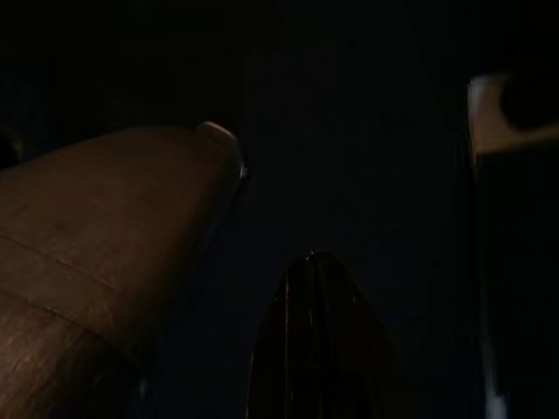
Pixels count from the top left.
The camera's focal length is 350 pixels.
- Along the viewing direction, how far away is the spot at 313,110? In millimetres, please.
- 594 millimetres
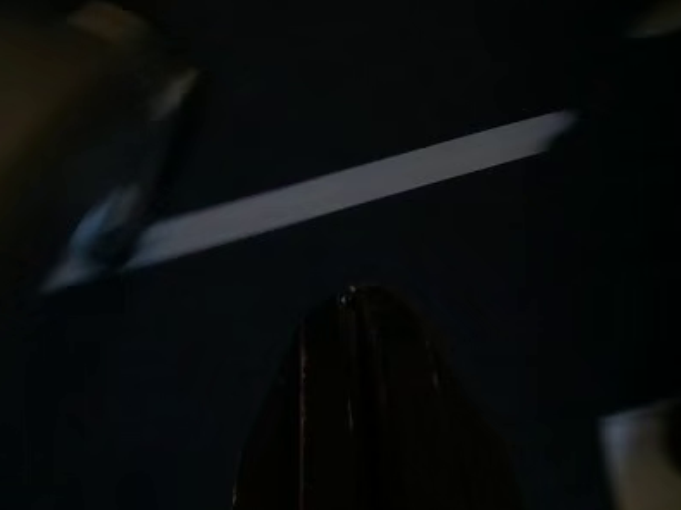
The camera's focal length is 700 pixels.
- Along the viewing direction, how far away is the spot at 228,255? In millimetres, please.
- 572 millimetres
